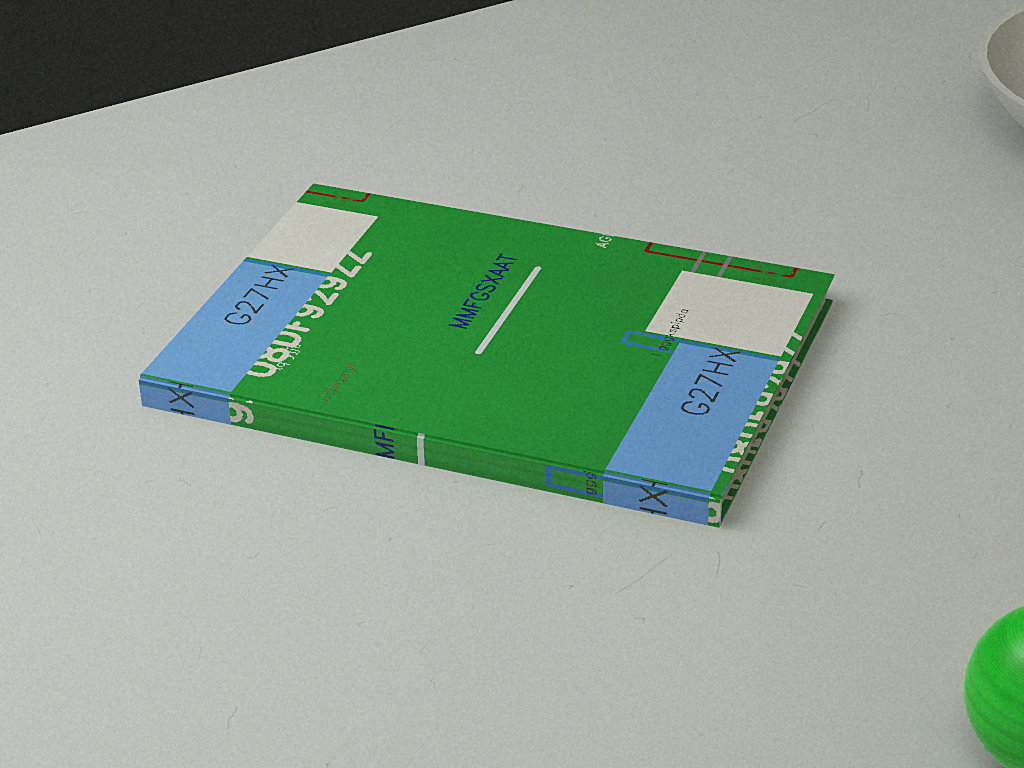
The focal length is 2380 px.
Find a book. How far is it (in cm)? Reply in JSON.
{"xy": [500, 350], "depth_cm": 70.4}
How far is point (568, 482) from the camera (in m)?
0.66
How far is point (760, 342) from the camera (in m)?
0.70
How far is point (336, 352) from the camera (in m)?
0.70
